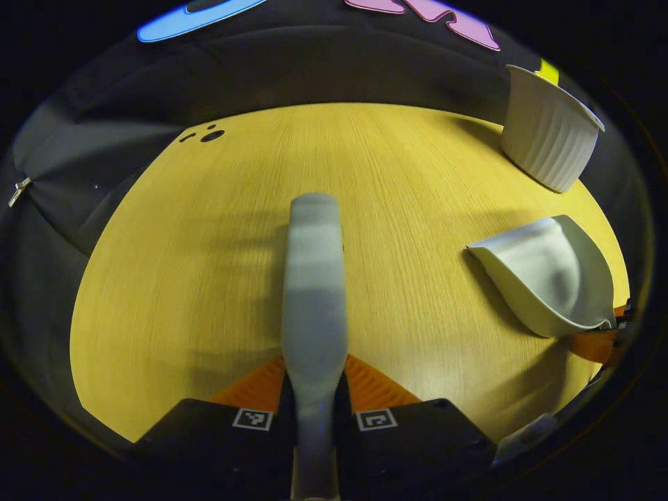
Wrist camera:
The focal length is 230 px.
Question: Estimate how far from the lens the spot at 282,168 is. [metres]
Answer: 0.279 metres

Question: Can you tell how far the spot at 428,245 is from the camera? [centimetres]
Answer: 20.1 centimetres

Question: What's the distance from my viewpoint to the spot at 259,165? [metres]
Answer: 0.286 metres

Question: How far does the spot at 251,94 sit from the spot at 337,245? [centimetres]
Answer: 52.8 centimetres

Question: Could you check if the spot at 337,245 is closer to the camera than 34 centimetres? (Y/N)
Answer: Y

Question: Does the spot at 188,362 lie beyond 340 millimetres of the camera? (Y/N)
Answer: N

